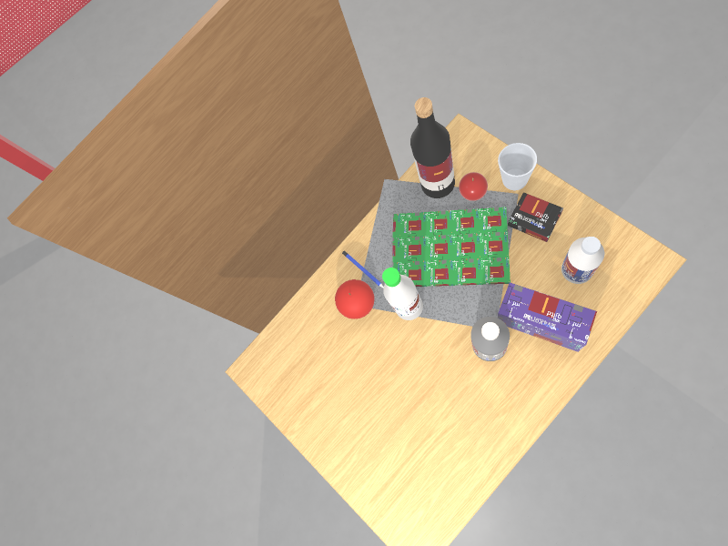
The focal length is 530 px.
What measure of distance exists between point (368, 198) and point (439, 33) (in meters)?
0.973

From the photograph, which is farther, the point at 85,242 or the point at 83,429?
the point at 83,429

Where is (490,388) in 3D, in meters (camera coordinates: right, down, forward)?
(0.250, 0.226, 1.036)

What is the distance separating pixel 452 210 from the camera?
1.147 m

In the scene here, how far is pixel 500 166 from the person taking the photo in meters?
1.071

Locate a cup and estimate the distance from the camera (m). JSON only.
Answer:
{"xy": [516, 165], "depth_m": 1.140}

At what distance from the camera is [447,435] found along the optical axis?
1.028 m

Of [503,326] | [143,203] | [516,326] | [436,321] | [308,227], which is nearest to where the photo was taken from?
[503,326]

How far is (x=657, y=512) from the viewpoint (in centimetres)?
170.1

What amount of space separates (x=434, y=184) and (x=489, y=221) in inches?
5.59

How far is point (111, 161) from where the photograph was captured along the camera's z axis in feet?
3.422

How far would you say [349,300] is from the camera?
1.069 metres

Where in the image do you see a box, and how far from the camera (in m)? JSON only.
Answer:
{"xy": [535, 217], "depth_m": 1.086}

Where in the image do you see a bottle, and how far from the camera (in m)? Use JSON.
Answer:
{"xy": [582, 259], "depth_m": 0.950}

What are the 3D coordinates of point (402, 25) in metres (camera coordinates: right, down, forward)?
(0.181, -1.162, 2.468)

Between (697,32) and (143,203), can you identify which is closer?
(143,203)

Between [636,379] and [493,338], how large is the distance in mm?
1189

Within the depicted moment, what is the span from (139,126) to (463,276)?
0.718 meters

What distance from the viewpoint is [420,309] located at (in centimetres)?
109.1

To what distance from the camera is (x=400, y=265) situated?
1137 mm
